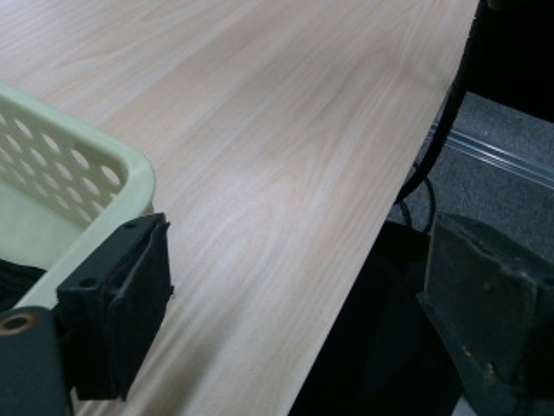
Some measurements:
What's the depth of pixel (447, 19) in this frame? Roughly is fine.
From the viewpoint of this photo, pixel (447, 19) is 37 cm away.

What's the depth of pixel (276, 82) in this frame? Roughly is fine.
From the viewpoint of this photo, pixel (276, 82) is 29 cm away.

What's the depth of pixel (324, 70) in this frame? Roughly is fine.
From the viewpoint of this photo, pixel (324, 70) is 30 cm away.

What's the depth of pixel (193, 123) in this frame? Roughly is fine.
From the viewpoint of this photo, pixel (193, 123) is 25 cm away.

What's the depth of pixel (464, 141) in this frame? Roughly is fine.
From the viewpoint of this photo, pixel (464, 141) is 114 cm away.

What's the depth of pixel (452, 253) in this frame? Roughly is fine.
From the viewpoint of this photo, pixel (452, 253) is 9 cm away.

